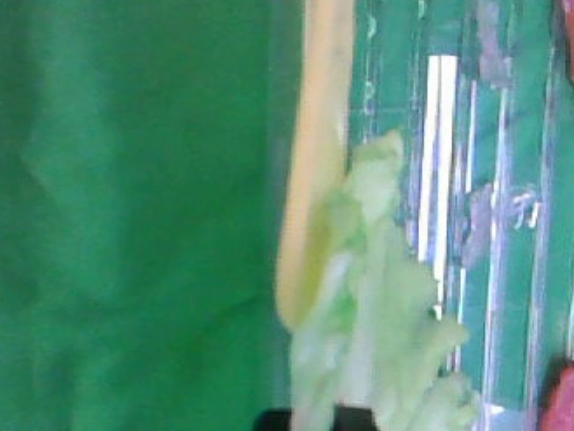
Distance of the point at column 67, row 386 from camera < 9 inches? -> yep
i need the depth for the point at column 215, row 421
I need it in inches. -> 7.2
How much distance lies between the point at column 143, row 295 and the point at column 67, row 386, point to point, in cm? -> 2.3
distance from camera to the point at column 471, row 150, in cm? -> 19.3
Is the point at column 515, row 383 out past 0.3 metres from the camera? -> nope
